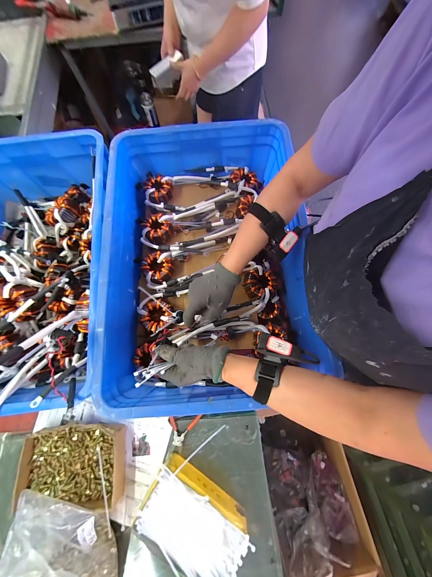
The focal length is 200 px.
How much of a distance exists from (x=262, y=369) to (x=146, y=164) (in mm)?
592

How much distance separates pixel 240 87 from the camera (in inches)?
33.25

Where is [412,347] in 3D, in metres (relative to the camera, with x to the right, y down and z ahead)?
(0.135, 0.040, 0.139)

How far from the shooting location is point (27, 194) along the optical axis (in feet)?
2.083

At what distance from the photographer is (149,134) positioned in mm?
496

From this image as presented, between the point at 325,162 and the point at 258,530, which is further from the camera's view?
the point at 258,530

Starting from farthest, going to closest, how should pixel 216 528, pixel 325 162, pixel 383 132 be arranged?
pixel 216 528, pixel 325 162, pixel 383 132

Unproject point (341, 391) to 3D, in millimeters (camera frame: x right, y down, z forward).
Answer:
(162, 133, 260)

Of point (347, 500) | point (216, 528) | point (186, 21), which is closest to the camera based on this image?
point (216, 528)

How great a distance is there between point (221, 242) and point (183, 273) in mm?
132

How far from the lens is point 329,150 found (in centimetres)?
26.1

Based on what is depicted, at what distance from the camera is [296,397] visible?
0.896 feet

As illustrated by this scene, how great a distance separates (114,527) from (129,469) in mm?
111

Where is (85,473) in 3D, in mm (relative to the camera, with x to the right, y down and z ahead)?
(-292, 414, 450)

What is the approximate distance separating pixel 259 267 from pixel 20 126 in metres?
1.117

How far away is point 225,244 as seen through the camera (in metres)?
0.545

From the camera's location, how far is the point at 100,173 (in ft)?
1.505

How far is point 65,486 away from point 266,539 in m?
0.452

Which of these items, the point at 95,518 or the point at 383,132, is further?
the point at 95,518

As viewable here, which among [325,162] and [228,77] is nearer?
[325,162]

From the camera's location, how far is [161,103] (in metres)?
1.425

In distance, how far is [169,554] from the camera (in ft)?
1.281

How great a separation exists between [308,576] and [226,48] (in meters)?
1.912
